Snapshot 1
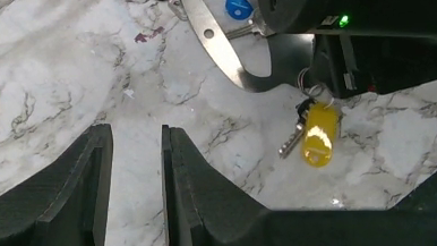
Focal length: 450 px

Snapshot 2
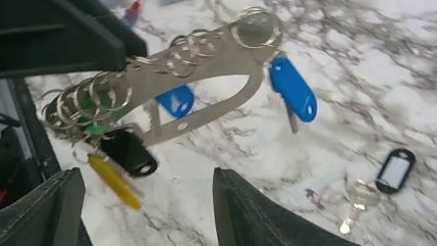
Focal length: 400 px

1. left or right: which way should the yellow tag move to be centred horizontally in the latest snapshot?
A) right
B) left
A
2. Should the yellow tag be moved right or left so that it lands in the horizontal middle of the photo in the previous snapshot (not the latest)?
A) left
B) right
A
